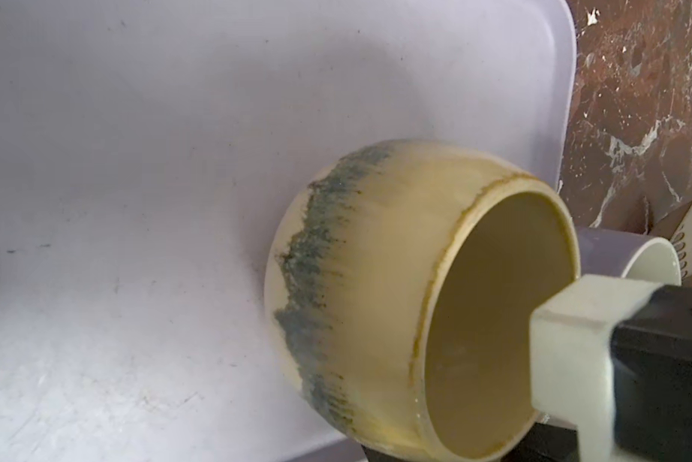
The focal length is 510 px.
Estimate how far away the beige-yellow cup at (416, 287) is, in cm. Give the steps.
True span ≈ 8.8 cm
Edges: (368, 445), (459, 147)
Apparent span = sqrt((459 - 368)^2 + (445 - 147)^2) = 312 px
Depth = focal length * true span / apparent span = 510 * 8.8 / 312 = 14.4 cm
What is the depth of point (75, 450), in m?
0.164
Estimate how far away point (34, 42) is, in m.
0.137
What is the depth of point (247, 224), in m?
0.189
